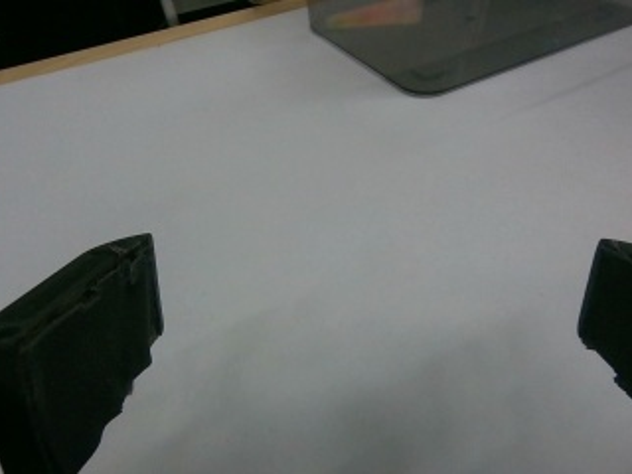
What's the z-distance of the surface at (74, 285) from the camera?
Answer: 0.071 meters
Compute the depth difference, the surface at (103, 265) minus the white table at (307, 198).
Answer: -0.135 meters
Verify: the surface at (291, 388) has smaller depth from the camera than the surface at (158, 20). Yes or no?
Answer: yes
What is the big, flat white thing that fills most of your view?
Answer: A white tabletop
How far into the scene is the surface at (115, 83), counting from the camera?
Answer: 0.322 meters
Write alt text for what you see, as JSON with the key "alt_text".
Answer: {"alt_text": "A mostly bare white surface seen between two dark gripper fingers, with a grey, see-through panel with a rounded corner at the top right and a light wooden edge at the top left."}
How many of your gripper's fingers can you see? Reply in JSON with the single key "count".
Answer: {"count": 2}
